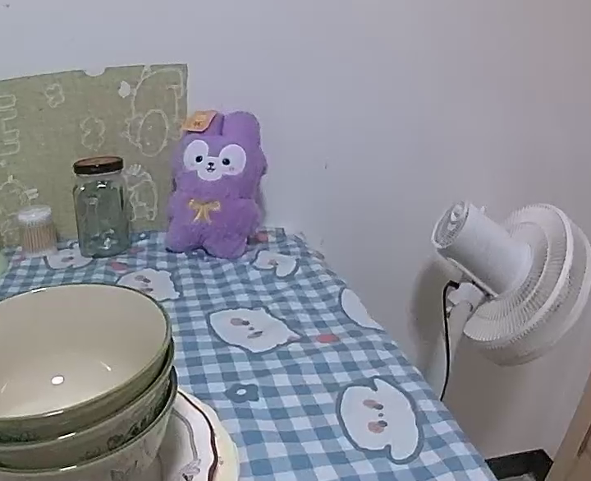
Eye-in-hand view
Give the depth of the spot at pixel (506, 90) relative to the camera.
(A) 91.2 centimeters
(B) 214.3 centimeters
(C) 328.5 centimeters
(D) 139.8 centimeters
A
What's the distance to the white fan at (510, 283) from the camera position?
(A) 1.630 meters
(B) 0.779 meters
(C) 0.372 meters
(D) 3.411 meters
B
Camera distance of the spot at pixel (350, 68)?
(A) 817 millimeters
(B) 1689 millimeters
A
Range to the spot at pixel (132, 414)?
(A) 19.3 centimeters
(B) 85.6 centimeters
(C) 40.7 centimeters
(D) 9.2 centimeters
A
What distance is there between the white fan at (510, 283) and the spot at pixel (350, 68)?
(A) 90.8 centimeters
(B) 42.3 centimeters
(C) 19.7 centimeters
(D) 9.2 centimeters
B
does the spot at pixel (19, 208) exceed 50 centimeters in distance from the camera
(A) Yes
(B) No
A
